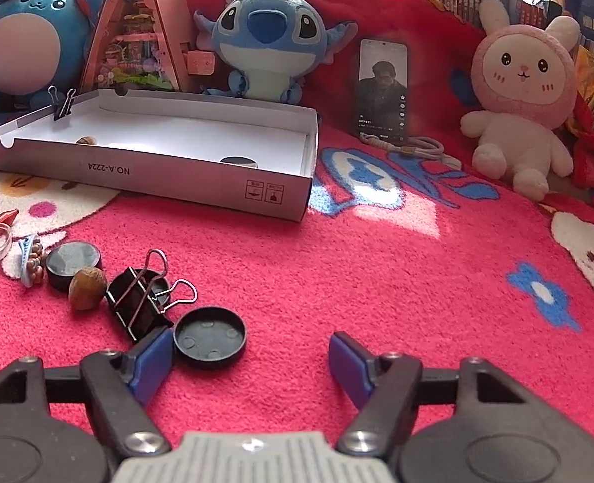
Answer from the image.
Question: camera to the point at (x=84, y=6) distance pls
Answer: 15.7 inches.

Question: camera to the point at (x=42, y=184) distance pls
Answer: 9.9 inches.

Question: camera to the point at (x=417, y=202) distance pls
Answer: 13.0 inches.

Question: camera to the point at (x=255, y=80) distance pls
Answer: 17.2 inches.

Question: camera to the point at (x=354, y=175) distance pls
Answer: 13.9 inches.

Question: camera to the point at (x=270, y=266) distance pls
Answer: 8.6 inches.

